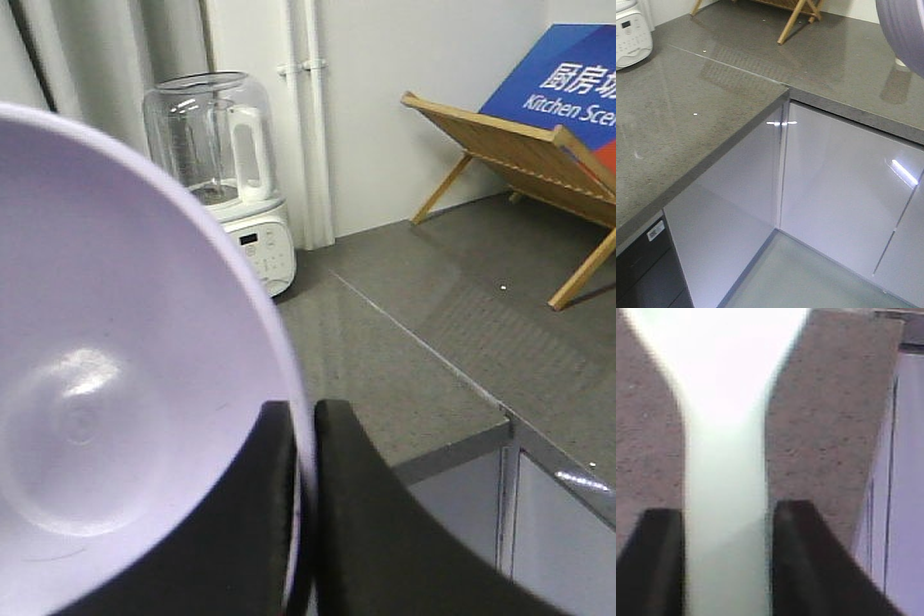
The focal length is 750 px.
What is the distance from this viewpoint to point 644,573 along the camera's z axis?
0.311 feet

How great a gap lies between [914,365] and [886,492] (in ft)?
0.660

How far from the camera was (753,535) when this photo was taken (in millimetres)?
116

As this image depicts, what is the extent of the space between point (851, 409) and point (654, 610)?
22.50 inches

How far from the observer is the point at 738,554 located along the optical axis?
0.377 ft

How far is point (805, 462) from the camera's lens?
61.4 centimetres

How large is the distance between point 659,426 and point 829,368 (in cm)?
16.3

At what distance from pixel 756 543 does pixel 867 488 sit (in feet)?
1.565

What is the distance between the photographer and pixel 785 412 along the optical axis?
0.653 meters

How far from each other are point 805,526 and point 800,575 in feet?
0.050

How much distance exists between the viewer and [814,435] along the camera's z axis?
0.633 m

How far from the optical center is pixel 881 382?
0.668 m

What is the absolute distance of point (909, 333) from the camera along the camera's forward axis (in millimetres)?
744

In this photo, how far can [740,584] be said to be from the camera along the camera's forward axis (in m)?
0.114

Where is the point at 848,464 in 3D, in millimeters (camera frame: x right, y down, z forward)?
(62, 2, 610)

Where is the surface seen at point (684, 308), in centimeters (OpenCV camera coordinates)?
(-1.6, -2.9, 14.2)

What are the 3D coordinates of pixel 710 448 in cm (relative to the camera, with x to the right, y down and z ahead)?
(-1.0, -0.2, 12.1)
